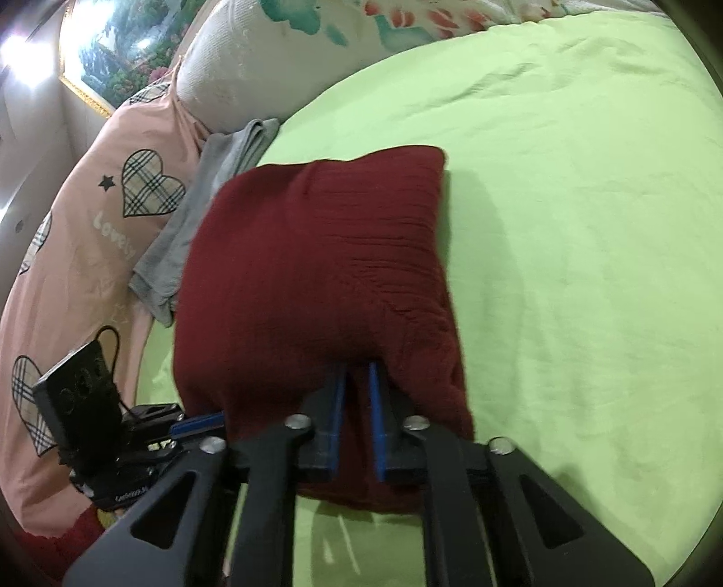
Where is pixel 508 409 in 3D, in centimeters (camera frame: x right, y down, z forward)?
(6.4, 4.8, 9.9)

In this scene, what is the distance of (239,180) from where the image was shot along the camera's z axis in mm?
208

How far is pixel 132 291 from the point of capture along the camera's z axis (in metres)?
0.506

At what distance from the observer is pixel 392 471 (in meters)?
0.065

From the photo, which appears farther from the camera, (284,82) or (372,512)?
(284,82)

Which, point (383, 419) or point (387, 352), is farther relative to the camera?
point (387, 352)

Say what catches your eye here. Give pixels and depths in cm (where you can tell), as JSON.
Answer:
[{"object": "pink heart-print quilt", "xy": [82, 253]}, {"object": "folded grey garment", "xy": [217, 181]}, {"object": "green sheet", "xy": [588, 271], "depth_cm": 9.9}]

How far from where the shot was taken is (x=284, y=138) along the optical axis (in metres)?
0.465

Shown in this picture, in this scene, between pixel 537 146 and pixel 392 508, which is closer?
pixel 392 508

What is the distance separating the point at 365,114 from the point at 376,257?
0.966 feet

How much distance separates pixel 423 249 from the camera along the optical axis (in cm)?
12.8

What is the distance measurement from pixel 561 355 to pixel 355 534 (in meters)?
0.127

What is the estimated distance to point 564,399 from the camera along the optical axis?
3.29 inches

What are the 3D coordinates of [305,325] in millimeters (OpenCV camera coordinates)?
(-23, 12, 121)

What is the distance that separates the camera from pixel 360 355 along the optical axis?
0.378 feet

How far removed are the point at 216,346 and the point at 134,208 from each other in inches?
24.59

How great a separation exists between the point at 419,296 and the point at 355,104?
14.70 inches

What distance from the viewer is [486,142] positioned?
180 mm
